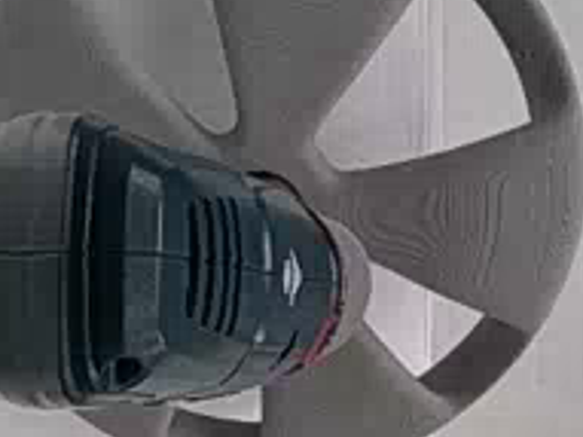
What depth does the camera see point [395, 4] at?
a) 53.8 centimeters b) 26.8 centimeters
b

In three-dimensional space, how far apart are point [431, 172] and point [395, 4]?
a) 7.3 centimeters b) 4.0 centimeters c) 2.2 centimeters d) 1.2 centimeters
a

Determine the distance from point [120, 114] to point [499, 160].
a) 11.0 centimeters b) 16.1 centimeters
b

the camera and point [499, 160] less than 18 centimeters apart?
a) Yes b) No
b

what depth is point [520, 337] at
a) 32.2 centimeters b) 109.3 centimeters c) 59.3 centimeters
a

